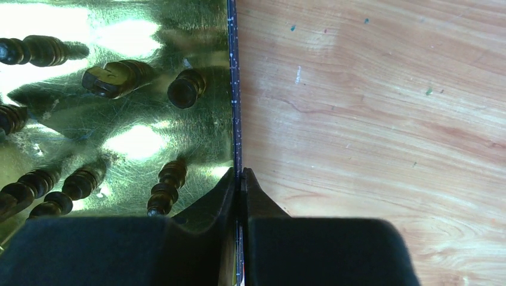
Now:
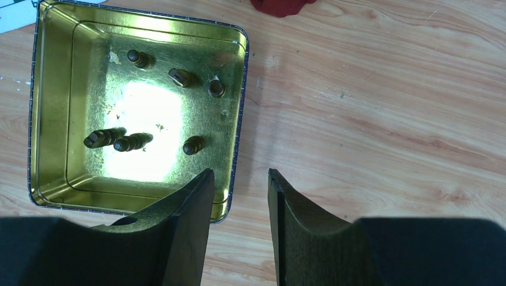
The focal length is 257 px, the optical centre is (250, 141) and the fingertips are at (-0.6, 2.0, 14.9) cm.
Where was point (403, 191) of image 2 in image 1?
[491, 219]
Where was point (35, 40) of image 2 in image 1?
out of view
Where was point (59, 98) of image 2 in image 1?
out of view
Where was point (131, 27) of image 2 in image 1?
out of view
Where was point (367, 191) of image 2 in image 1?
[441, 220]
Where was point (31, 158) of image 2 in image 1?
out of view
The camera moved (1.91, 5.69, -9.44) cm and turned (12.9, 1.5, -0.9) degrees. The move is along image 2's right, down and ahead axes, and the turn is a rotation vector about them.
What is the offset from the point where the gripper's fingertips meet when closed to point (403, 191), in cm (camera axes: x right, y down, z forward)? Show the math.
In image 1: (491, 219)
Lens distortion: small
Corrected for the turn = (491, 219) rotated by (-12.9, -1.5, 0.9) degrees = (500, 289)
Parallax in y = 289 - 191 = 98 px
Pixels from centre = 289 - 141 = 148 px
Depth = (focal length * move down - pixels from centre * move ahead) / parallax = (257 * 5.69 - 148 * (-9.44)) / 98 = (1462.33 - (-1397.12)) / 98 = 2859.45 / 98 = 29.2 cm
Right of the camera: about 17.6 cm
Down from the camera: about 5.8 cm
From the fingertips = (right, down, depth) - fingertips = (17.6, 5.8, 29.2) - (-0.6, 2.0, 14.9) = (18.2, 3.8, 14.3) cm
Would closing now pinch that exact spot? no
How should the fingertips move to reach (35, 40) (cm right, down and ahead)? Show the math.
In image 1: out of view, so can't triangulate
Estimated depth: about 19.9 cm
Right of the camera: about -16.8 cm
Down from the camera: about -7.9 cm
From the fingertips = (right, down, depth) - fingertips = (-16.8, -7.9, 19.9) - (-0.6, 2.0, 14.9) = (-16.2, -9.9, 5.0) cm
Would closing now pinch that exact spot? no
